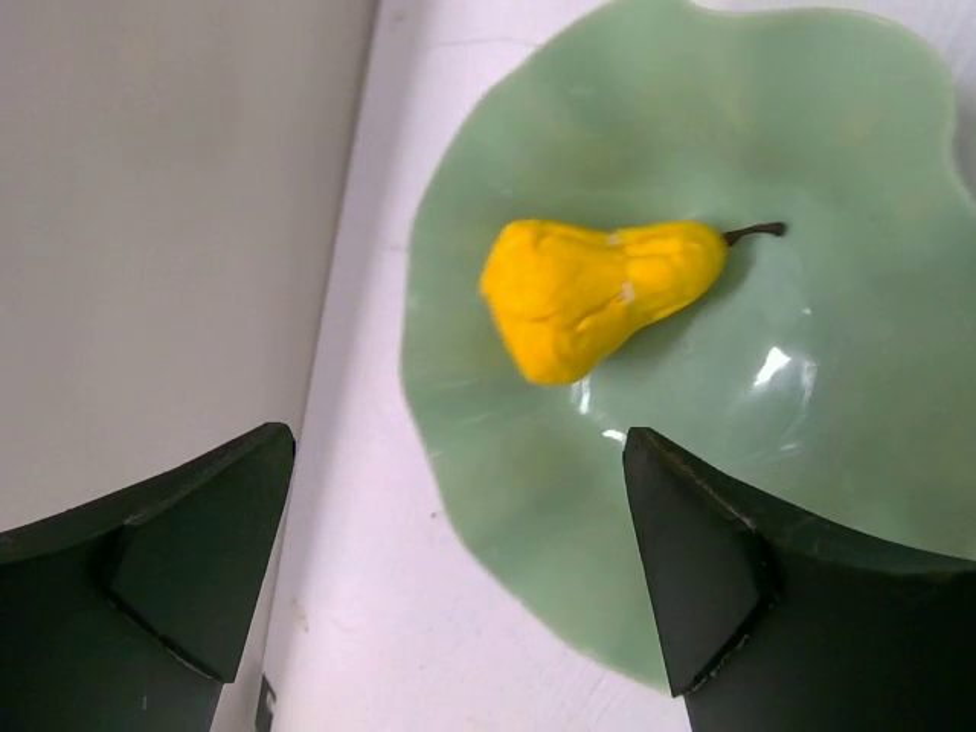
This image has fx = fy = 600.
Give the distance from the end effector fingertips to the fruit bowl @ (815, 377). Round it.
14 cm
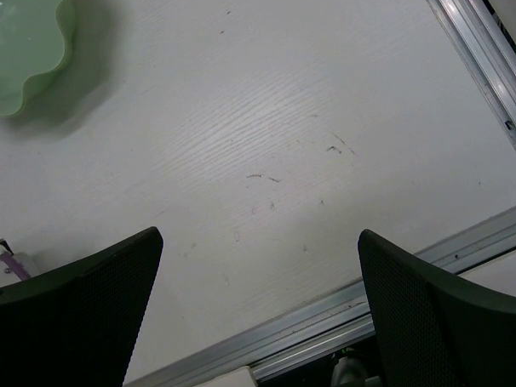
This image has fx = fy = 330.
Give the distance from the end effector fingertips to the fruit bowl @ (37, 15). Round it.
45 cm
